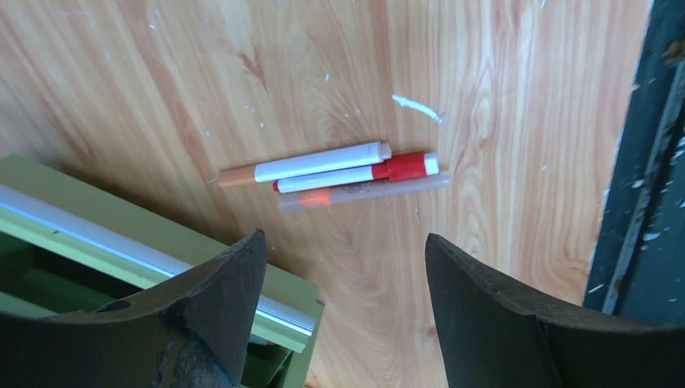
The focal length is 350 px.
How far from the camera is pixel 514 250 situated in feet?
0.824

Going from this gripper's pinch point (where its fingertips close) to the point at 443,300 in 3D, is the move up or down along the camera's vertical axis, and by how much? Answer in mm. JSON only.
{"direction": "down", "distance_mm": 18}

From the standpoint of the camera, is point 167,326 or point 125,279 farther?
point 125,279

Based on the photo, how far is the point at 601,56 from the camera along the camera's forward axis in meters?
0.176

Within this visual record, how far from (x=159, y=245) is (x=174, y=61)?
116 millimetres

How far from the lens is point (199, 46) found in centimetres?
20.5

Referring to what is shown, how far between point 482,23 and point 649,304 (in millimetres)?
244

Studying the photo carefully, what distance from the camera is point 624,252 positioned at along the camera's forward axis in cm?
24.9

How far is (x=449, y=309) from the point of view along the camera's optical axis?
113 millimetres

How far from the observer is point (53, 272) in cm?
30.2

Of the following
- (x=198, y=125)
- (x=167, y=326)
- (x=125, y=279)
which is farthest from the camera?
(x=198, y=125)

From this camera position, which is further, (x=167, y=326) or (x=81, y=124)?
(x=81, y=124)

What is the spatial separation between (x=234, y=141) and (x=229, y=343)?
0.536 feet

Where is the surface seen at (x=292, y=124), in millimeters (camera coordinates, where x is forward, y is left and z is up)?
(223, 36, 47)

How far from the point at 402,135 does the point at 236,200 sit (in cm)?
13.5

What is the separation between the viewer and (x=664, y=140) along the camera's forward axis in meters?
0.203

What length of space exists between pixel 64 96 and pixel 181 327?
0.825 feet

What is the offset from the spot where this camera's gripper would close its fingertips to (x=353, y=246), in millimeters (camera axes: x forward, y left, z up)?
(123, -5, -21)

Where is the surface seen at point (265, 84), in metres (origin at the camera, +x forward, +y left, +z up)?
(0.211, 0.051, 0.068)

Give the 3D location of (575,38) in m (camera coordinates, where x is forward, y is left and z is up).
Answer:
(0.173, -0.114, 0.080)

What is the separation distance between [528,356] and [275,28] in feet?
0.632

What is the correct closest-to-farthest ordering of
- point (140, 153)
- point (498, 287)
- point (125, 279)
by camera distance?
point (498, 287) → point (125, 279) → point (140, 153)

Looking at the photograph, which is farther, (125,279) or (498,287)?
(125,279)

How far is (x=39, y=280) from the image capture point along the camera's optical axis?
0.951 ft

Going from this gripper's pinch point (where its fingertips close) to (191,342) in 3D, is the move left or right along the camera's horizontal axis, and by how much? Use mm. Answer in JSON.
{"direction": "left", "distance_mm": 33}

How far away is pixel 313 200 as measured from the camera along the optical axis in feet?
0.809

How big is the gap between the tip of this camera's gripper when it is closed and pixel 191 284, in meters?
0.073
